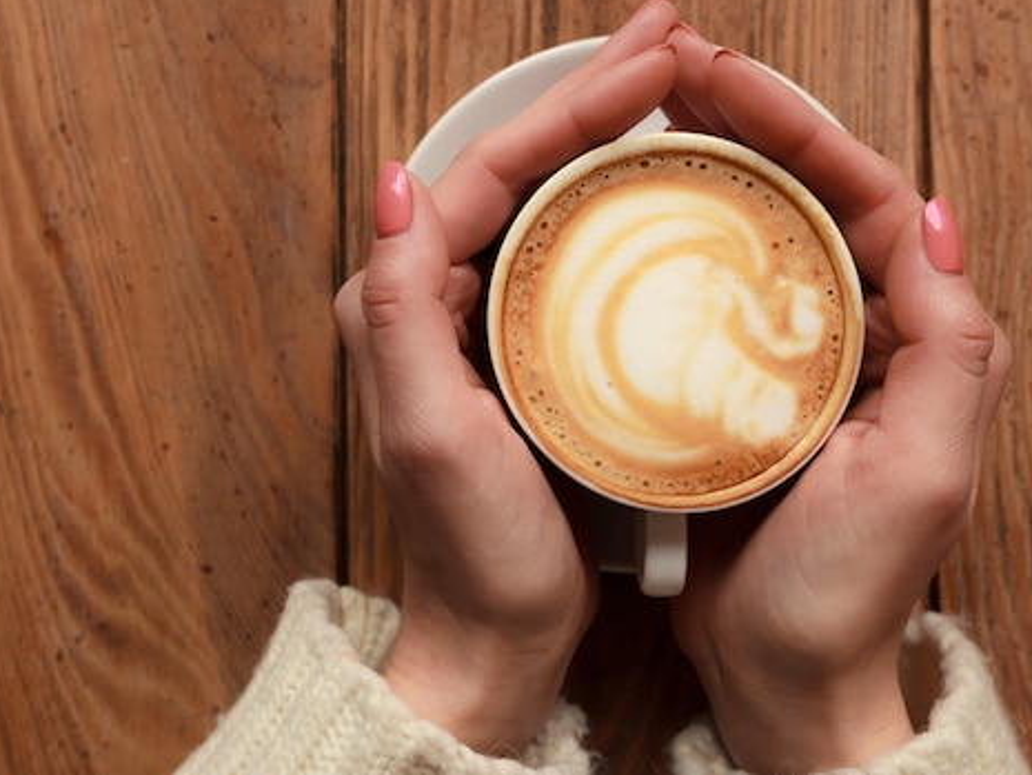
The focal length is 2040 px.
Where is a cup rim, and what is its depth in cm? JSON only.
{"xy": [828, 243], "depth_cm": 51.0}
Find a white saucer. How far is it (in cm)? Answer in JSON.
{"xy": [518, 98], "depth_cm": 55.5}
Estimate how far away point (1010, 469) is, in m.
0.585
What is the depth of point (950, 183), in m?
0.582
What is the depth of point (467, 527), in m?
0.502
